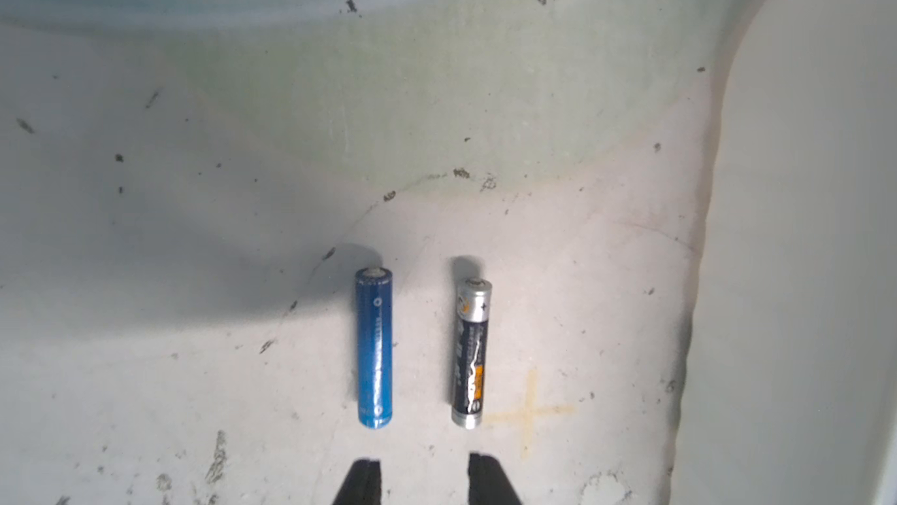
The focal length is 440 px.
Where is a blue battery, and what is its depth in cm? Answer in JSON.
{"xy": [374, 280], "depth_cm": 11.8}
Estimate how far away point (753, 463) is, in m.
0.118
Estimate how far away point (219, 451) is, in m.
0.129
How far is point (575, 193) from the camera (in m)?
0.132
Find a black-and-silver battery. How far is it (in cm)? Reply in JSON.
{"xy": [474, 289], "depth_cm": 12.5}
